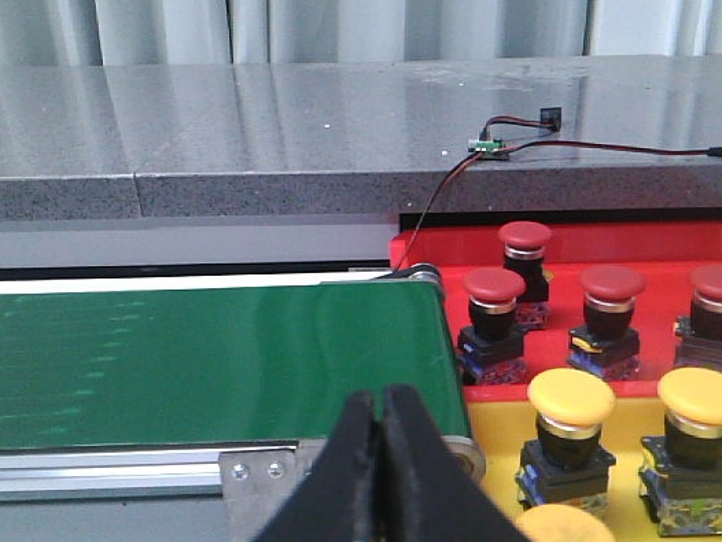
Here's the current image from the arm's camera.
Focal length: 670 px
depth at the surface at column 48, row 519 - 317 millimeters
sensor-to-surface at column 636, row 227 distance - 591 millimeters
line length the surface at column 503, row 419 to the surface at column 48, row 519 - 234 millimeters
viewer distance to the surface at column 503, row 419 - 382 millimeters
camera-nearest of the surface at column 479, row 292 and the surface at column 595, row 243 - The surface at column 479, row 292
the surface at column 147, row 539 camera depth - 328 millimeters
the surface at column 596, row 513 distance from lens - 326 millimeters
